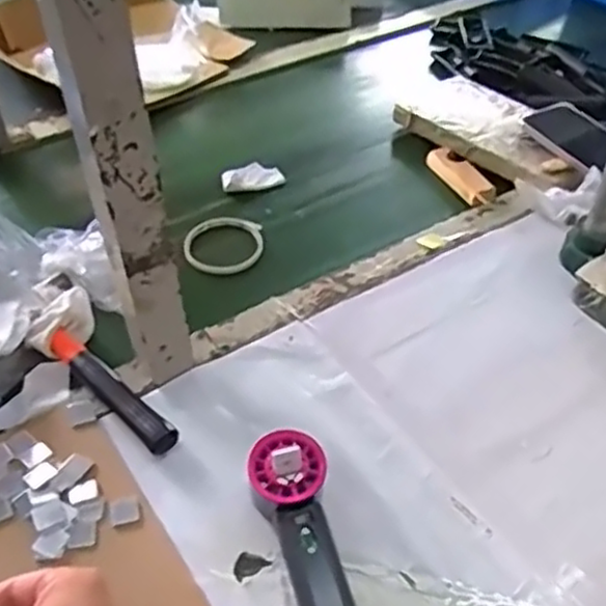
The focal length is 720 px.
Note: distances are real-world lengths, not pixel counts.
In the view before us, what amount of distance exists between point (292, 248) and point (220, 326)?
0.137 meters

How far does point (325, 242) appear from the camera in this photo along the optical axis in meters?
0.782

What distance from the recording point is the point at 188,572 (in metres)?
0.516

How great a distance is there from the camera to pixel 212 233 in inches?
31.64

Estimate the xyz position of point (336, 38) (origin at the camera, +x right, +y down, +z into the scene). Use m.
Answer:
(0.054, -0.414, 1.153)

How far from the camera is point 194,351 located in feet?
2.171

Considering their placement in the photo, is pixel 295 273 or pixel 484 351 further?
pixel 295 273

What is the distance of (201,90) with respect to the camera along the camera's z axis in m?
1.020

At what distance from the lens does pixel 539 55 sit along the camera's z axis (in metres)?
1.058

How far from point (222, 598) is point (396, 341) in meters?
0.288

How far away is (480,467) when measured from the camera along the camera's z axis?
0.585 meters

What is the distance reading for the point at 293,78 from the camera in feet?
3.563

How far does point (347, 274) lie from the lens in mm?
745

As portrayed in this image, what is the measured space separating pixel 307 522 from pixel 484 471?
0.541 feet

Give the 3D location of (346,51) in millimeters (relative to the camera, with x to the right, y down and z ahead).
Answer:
(68, -390, 1138)

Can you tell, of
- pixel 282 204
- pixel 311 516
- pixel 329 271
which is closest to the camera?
pixel 311 516

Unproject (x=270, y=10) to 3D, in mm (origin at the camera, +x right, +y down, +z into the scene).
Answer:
(-50, -450, 1140)

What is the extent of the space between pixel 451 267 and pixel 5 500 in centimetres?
47.3

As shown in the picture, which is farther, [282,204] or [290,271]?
[282,204]

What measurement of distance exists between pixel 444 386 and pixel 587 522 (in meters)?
0.167

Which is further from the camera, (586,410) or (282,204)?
(282,204)

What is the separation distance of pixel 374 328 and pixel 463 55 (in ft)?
1.870

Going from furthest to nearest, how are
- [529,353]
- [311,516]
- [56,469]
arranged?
[529,353] → [56,469] → [311,516]
